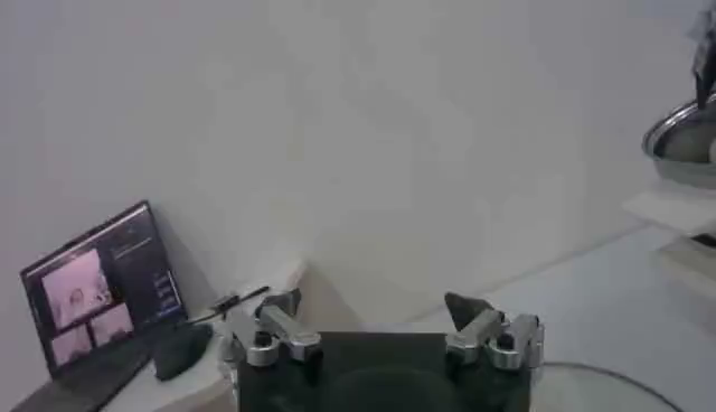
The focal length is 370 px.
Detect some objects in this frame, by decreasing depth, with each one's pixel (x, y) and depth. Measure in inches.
1. black laptop: [95, 302]; 30.6 in
2. black computer mouse: [177, 352]; 18.6 in

